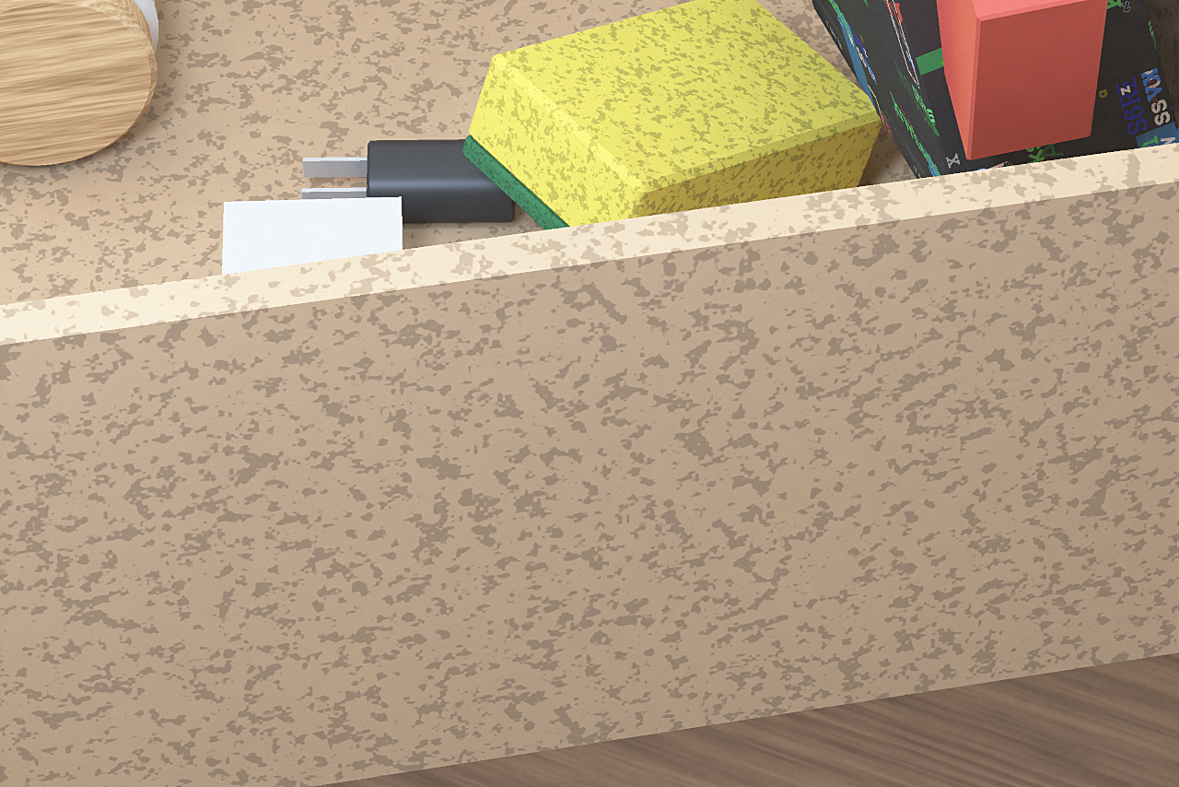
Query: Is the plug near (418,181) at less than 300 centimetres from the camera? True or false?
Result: True
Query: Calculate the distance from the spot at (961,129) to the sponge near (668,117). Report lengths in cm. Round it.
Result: 12 centimetres
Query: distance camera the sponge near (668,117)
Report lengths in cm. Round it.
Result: 117 centimetres
